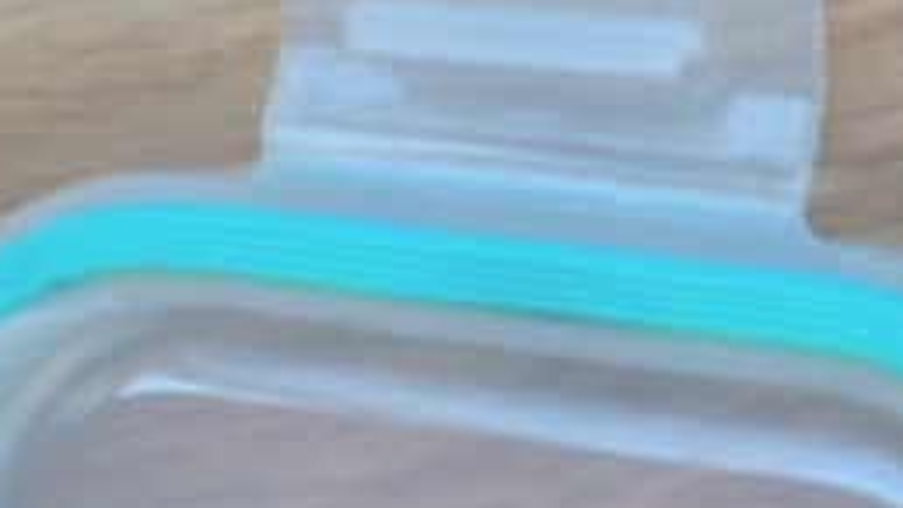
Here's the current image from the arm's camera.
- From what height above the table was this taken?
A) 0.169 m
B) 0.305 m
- A
